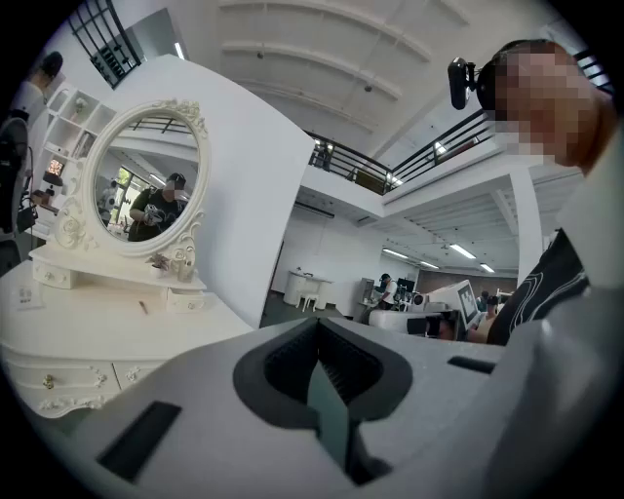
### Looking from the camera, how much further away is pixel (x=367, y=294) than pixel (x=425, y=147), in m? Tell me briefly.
Estimated 1.51 metres.

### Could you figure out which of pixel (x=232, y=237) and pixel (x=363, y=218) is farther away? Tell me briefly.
That's pixel (x=363, y=218).

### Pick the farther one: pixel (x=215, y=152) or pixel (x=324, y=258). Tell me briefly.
Pixel (x=324, y=258) is farther.

